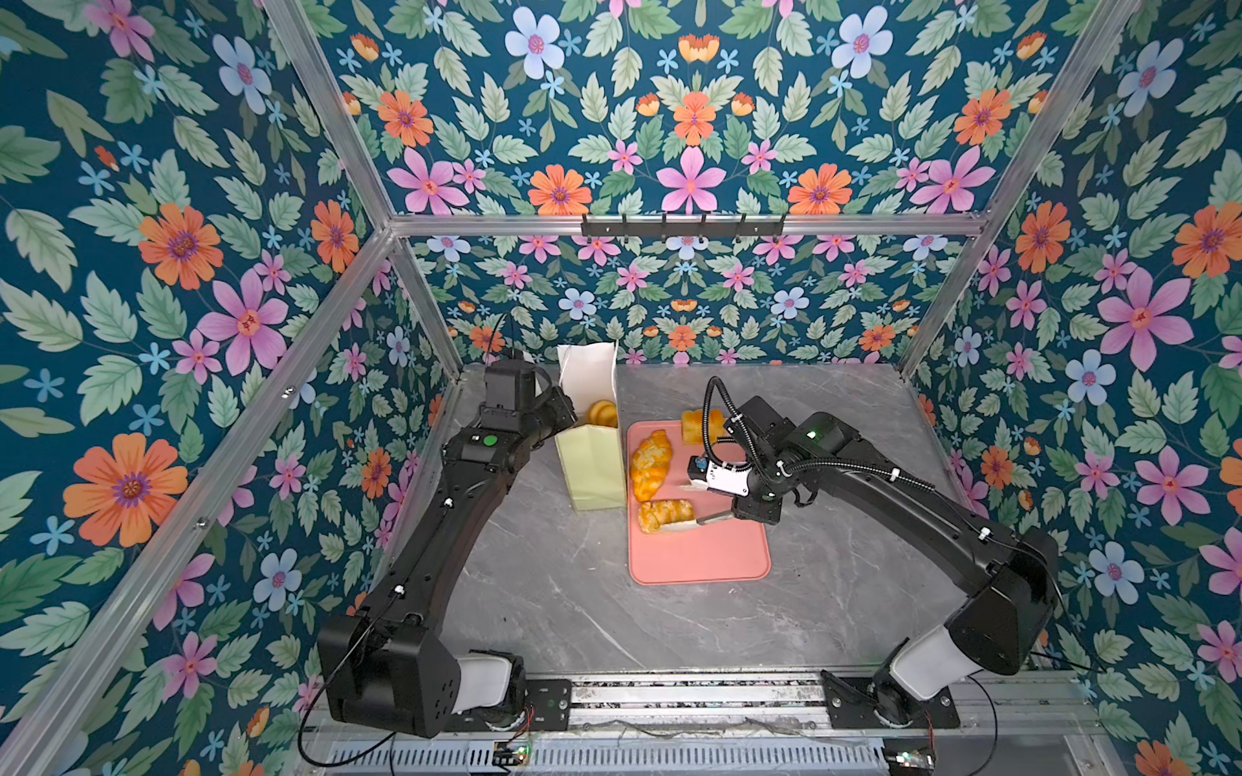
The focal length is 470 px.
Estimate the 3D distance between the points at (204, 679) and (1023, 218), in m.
1.461
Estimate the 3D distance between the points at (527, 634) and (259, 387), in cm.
56.7
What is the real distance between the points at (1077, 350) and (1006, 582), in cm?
56.7
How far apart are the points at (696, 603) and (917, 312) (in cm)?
85.0
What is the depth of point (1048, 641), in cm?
84.0
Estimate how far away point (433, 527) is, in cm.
47.6
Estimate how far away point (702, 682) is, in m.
0.790
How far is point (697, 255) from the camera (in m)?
1.024
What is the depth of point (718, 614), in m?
0.853
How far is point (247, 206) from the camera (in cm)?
65.7
